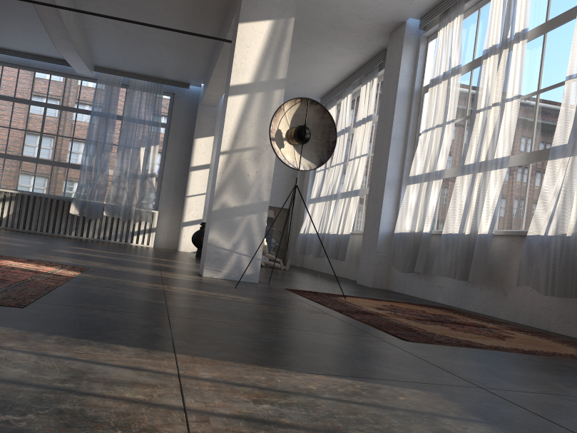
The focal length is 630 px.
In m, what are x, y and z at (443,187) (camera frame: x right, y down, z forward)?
(1.99, -0.37, 8.09)

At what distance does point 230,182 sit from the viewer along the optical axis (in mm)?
6647

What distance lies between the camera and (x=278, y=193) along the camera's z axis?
15840 mm

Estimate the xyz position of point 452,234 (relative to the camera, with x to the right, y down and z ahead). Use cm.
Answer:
(182, 20, 697)

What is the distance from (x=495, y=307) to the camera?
6.26m

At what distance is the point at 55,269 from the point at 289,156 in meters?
2.49

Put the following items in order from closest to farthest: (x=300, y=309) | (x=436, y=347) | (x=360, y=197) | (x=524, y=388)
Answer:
(x=524, y=388), (x=436, y=347), (x=300, y=309), (x=360, y=197)

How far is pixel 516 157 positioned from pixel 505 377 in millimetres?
4341

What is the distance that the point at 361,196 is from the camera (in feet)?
38.5

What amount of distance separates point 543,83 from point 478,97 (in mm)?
1027

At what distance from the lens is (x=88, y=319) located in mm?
2683

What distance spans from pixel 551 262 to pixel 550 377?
2.61 meters

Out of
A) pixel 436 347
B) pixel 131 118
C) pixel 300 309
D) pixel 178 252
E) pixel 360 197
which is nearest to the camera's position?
pixel 436 347

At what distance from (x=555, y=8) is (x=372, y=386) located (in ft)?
17.8

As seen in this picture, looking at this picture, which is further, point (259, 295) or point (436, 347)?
point (259, 295)

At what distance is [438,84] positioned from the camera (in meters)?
8.44

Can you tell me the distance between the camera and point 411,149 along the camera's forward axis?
9.21 m

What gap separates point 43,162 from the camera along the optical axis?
14.7m

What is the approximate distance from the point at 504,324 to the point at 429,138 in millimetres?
3625

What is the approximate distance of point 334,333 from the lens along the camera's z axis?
3.31m

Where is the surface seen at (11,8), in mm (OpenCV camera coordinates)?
(-4921, -3690, 11409)

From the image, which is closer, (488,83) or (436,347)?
(436,347)

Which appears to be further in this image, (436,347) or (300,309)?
(300,309)
